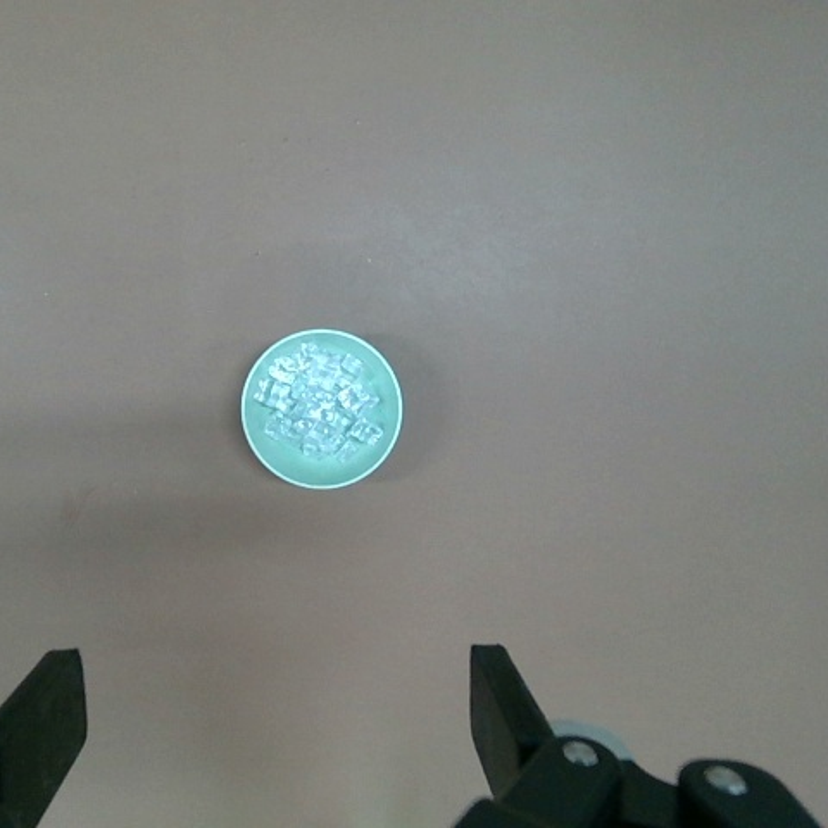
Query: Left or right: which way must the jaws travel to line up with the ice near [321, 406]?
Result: right
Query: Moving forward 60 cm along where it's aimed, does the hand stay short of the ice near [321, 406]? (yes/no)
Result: no
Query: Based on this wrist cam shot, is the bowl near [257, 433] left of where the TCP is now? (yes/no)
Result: yes
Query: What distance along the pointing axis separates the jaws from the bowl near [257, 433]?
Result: about 42.0 cm
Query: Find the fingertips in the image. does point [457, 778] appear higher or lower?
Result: lower
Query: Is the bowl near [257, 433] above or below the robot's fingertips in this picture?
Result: above
